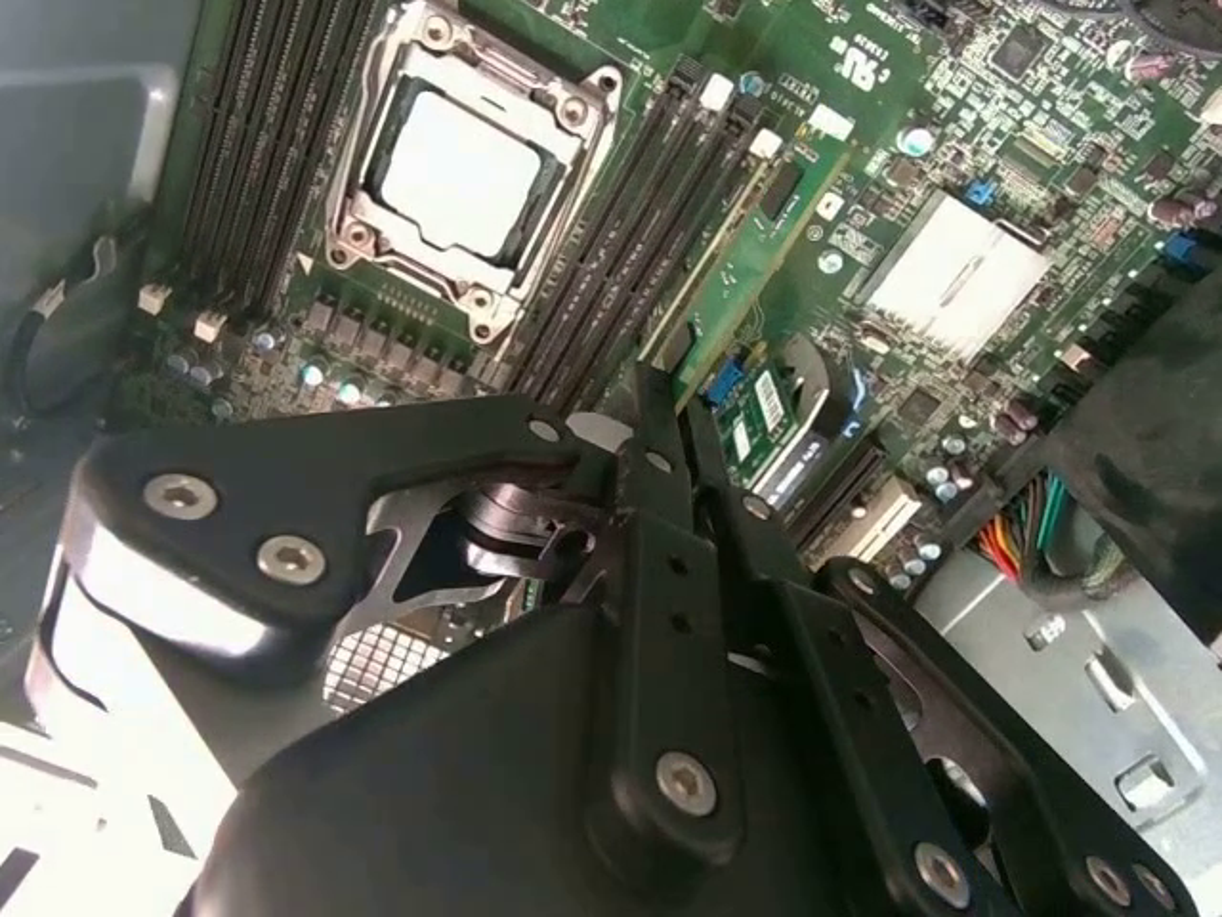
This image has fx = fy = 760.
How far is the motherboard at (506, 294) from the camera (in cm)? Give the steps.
Actual size ≈ 33.8 cm
Edge pixels: (140, 294), (1129, 294)
Size in pixels = 1129 − 140 = 989 px
Depth = focal length × actual size / size in pixels = 760 × 33.8 / 989 = 26.0 cm
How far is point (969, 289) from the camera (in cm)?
24.7
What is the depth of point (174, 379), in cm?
29.4
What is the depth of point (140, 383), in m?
0.295
